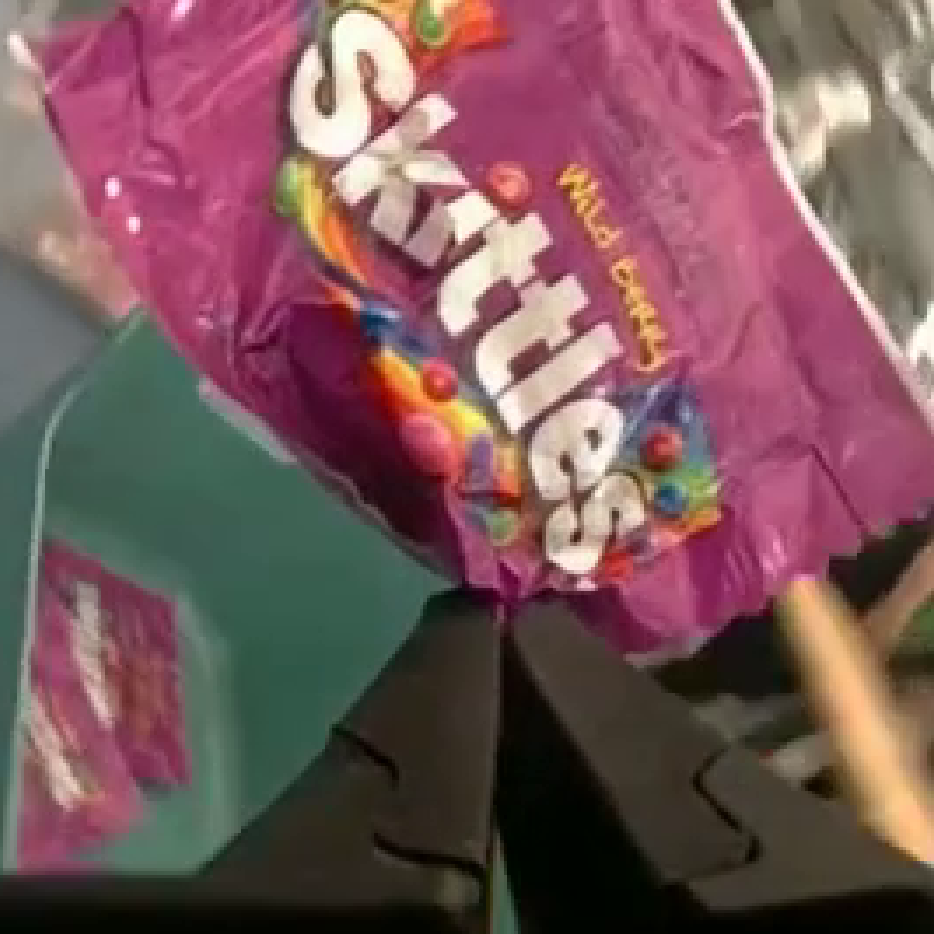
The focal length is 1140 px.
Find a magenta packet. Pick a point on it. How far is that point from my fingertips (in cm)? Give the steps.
Where the fingertips would meet: pixel (501, 625), depth ≈ 10.9 cm
Magenta packet: pixel (446, 211), depth ≈ 10.3 cm
Forward = object depth − fingertip depth = 10.3 − 10.9 = -0.6 cm
Right of the fingertips ≈ -0.6 cm
Down from the fingertips ≈ -3.8 cm
Distance = √(forward² + right² + down²) = √((-0.6)² + (-0.6)² + (-3.8)²) = 3.9 cm
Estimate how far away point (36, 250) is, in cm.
48.3
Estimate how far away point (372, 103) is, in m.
0.10
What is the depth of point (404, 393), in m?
0.10
